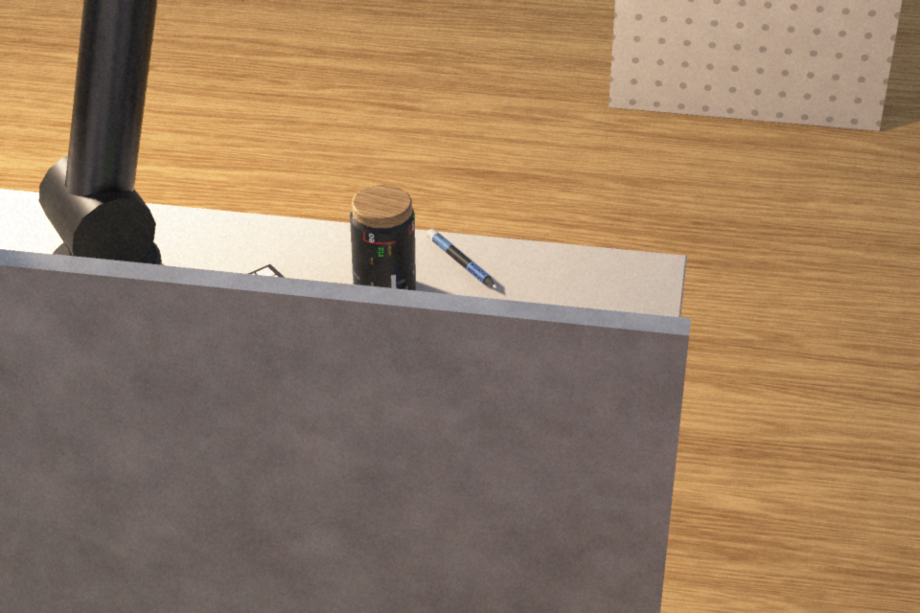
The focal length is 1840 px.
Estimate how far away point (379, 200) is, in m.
2.09
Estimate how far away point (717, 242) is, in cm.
337.5
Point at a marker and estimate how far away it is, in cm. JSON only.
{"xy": [460, 258], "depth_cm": 220.9}
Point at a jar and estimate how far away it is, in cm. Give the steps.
Pixel: (383, 238)
Edges: (351, 238), (414, 237)
Apparent size = √((414 − 351)² + (238 − 237)²) = 63 px
Actual size ≈ 7.2 cm
Depth = focal length × actual size / apparent size = 1840 × 7.2 / 63 = 210.3 cm
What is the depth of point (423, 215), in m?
3.44
